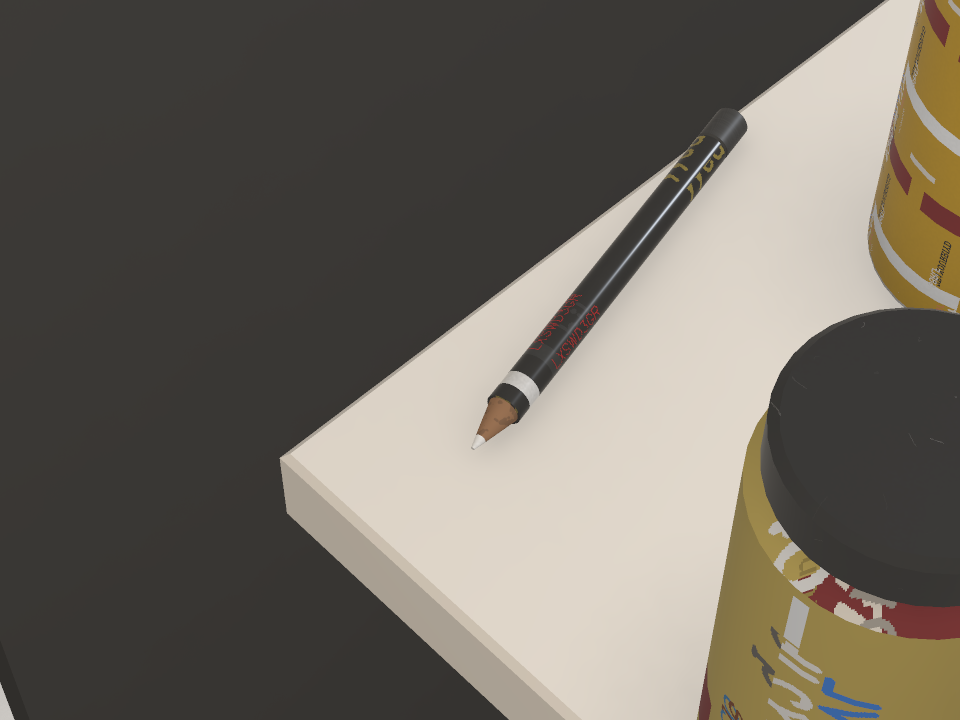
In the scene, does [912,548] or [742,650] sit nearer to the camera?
[912,548]

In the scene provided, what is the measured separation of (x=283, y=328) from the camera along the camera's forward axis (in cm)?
91.8

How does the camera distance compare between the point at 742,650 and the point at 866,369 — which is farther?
the point at 742,650

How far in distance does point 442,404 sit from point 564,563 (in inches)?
2.21

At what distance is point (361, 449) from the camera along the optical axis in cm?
52.9

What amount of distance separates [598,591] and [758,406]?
0.228 ft

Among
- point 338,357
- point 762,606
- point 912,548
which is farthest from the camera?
point 338,357

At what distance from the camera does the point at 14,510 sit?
33.57 inches

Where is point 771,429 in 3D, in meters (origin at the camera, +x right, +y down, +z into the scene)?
(0.052, 0.012, 0.371)

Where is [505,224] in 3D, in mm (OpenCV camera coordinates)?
(12, -65, 1008)

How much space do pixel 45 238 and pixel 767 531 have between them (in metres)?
0.444

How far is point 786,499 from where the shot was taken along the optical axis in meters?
0.366

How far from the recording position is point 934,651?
14.57 inches

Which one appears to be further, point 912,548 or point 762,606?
point 762,606

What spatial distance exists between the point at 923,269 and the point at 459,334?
121mm

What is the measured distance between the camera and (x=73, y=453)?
33.80 inches

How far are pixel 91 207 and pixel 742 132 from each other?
28.4 centimetres

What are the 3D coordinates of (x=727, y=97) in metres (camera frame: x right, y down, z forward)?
(0.130, -0.138, 1.100)

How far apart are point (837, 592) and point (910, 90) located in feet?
0.593

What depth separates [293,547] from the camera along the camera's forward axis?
1051 mm

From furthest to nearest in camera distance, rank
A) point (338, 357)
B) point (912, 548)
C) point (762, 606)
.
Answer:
point (338, 357) > point (762, 606) > point (912, 548)

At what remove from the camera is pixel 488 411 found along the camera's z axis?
526 millimetres

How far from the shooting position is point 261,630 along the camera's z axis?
108.1 cm
